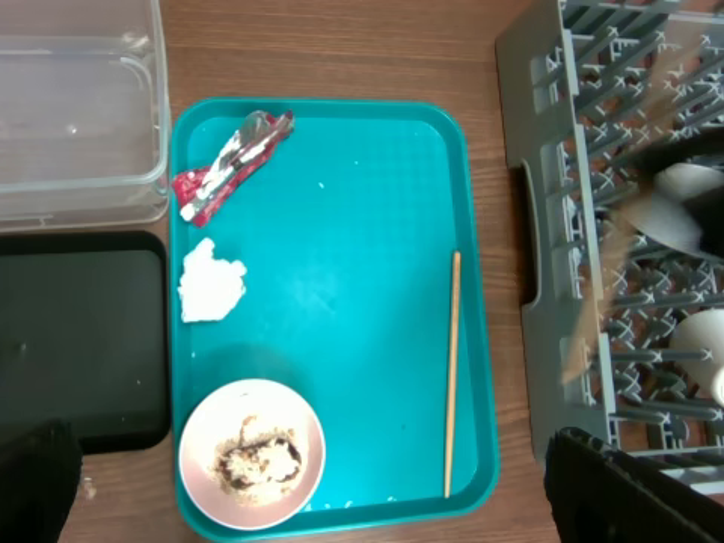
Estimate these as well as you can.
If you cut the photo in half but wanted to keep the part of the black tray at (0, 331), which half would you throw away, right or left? Right.
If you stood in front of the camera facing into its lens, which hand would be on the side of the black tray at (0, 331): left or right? Right.
